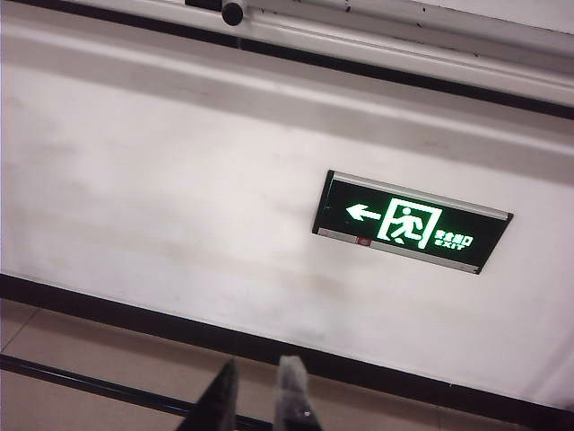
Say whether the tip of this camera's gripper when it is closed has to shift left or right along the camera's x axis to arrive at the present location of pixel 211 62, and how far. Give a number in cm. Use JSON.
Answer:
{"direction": "left", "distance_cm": 12.5}

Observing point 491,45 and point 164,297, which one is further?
point 164,297

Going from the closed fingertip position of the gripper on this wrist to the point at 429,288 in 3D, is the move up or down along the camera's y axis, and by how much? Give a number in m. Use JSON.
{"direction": "down", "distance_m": 0.126}

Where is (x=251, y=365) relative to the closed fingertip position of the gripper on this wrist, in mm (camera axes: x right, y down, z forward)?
(-100, 371, 1006)

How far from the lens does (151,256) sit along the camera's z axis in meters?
0.958

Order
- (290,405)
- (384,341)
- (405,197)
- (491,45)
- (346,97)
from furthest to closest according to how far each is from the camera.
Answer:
(384,341) → (405,197) → (346,97) → (491,45) → (290,405)

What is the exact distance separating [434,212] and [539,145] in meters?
0.203

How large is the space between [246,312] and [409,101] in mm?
638

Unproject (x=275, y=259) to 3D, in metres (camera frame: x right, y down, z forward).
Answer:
(-0.037, 0.102, 0.909)

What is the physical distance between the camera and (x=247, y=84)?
0.689 metres

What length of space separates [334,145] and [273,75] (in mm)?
161

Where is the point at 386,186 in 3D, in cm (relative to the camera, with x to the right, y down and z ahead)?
(17.6, -5.2, 76.4)

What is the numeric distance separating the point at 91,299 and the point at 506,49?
108.5 centimetres

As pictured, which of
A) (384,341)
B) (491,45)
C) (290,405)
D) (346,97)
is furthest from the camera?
(384,341)

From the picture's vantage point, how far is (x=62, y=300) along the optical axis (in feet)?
3.633

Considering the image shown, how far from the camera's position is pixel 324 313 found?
0.989 meters

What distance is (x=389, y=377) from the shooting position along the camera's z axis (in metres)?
1.099

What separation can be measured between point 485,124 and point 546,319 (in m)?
0.504

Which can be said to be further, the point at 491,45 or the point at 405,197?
the point at 405,197

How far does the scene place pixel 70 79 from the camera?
730mm

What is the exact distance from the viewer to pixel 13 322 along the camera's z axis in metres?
1.096

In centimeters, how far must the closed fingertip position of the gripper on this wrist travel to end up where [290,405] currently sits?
1.7

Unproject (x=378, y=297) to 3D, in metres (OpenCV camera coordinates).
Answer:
(0.196, 0.191, 0.933)

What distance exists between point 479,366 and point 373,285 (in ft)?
1.247

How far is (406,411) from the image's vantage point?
3.665ft

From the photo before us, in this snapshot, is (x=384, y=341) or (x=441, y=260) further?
(x=384, y=341)

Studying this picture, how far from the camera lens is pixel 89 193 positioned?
876 mm
